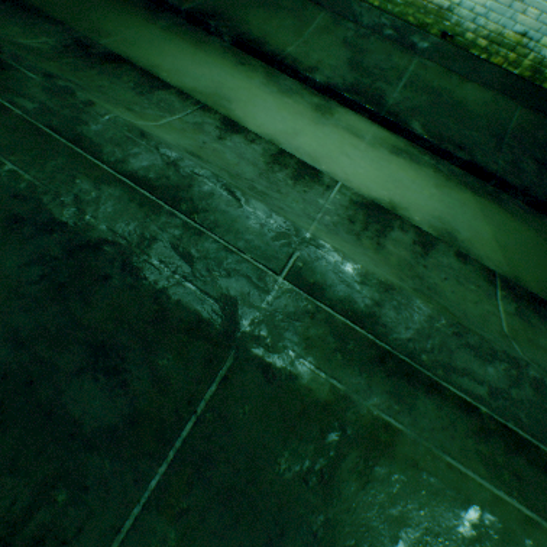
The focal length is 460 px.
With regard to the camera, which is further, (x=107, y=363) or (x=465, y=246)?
(x=465, y=246)

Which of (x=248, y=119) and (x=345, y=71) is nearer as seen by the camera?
(x=248, y=119)

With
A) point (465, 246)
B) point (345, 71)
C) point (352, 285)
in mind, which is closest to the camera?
point (352, 285)

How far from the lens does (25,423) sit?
61.7 inches

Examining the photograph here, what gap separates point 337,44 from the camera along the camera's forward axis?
17.5ft

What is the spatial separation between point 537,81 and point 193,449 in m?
5.70

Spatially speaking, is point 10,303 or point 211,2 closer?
point 10,303

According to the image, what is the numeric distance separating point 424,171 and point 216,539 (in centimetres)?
380

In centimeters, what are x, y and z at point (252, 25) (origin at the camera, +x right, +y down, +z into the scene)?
(-25, -293, 510)

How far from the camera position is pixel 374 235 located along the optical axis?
3.19 meters

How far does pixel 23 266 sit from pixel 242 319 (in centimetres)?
89

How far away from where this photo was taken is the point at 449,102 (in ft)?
17.5

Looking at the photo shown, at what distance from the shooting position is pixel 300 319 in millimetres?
1994

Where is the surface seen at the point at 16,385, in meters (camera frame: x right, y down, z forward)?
(-0.91, 0.39, 1.60)

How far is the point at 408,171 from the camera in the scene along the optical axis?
4.39 m

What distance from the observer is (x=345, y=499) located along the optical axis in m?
1.73

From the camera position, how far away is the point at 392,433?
5.99 feet

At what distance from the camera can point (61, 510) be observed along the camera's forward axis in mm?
1492

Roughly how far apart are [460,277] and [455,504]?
5.92 ft

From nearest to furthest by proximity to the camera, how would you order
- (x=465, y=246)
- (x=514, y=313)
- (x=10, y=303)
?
(x=10, y=303) < (x=514, y=313) < (x=465, y=246)

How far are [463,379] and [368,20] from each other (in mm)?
4872

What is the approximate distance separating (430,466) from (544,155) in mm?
4645

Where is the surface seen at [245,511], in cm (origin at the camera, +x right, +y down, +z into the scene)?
(-11, 76, 165)
